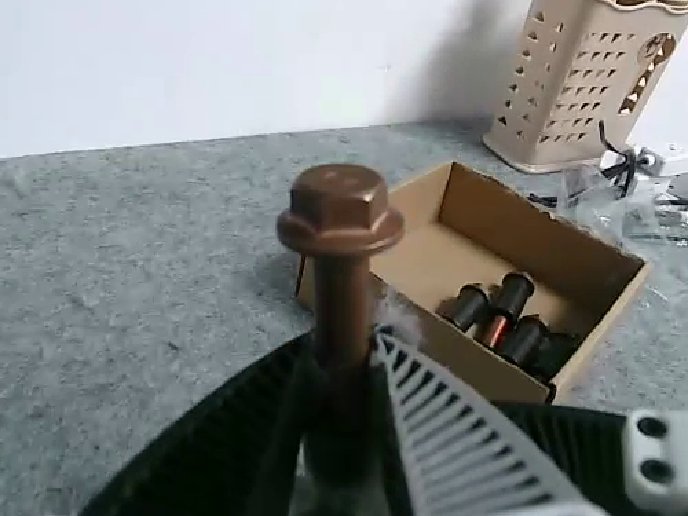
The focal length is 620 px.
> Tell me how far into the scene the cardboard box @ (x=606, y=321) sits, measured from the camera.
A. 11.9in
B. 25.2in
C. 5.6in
A
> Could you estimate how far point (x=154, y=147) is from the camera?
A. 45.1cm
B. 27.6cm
A
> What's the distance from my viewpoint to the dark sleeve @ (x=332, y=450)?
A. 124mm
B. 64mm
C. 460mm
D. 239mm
A
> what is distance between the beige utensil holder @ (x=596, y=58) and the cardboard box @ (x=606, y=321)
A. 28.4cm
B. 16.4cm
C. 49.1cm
A
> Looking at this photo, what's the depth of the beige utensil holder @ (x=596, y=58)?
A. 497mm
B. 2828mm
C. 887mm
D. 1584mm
A
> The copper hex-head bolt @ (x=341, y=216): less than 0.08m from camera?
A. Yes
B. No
B
